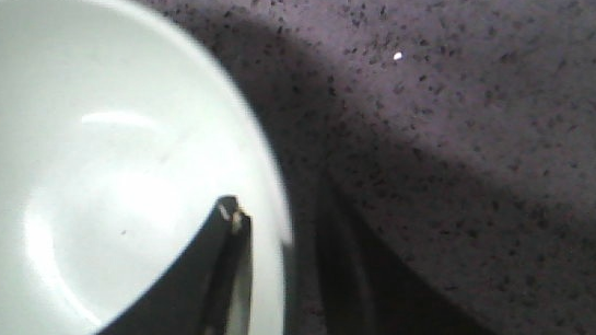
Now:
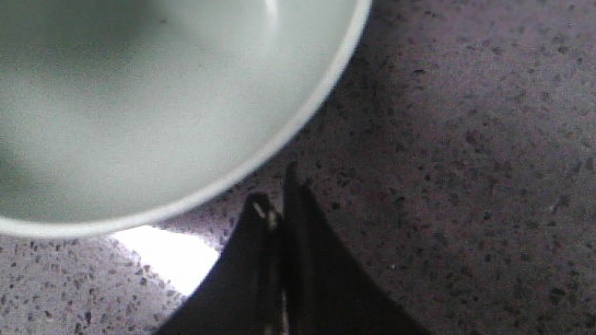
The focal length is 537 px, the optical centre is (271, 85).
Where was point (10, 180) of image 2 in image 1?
out of view
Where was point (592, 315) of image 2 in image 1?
out of view
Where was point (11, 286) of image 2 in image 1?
out of view
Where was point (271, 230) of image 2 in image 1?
on the gripper
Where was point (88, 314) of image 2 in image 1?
out of view
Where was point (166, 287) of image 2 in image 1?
out of view
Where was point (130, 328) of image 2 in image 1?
out of view
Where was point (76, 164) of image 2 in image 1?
out of view
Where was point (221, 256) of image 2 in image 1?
on the gripper
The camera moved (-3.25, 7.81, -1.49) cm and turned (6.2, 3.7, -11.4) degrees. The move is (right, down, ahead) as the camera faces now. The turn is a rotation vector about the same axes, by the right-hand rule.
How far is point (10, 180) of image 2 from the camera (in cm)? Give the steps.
In image 1: out of view, so can't triangulate
Depth ≈ 12.8 cm
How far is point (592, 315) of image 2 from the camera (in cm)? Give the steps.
In image 1: out of view, so can't triangulate
Depth ≈ 14.3 cm
